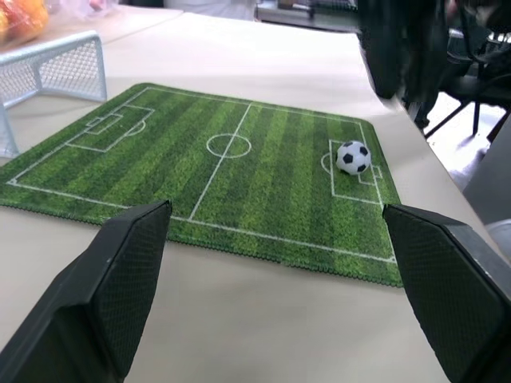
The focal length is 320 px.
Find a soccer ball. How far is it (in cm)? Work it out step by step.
Position in the image: (354, 155)
Edges: (340, 146), (365, 170)
Size in the image = sqrt((365 - 340)^2 + (170 - 146)^2) = 35 px
Actual size ≈ 2.3 cm
Distance = focal length * actual size / size in the image = 320 * 2.3 / 35 = 21.0 cm
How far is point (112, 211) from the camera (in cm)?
16.9
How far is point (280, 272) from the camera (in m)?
0.15
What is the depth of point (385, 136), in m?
0.28
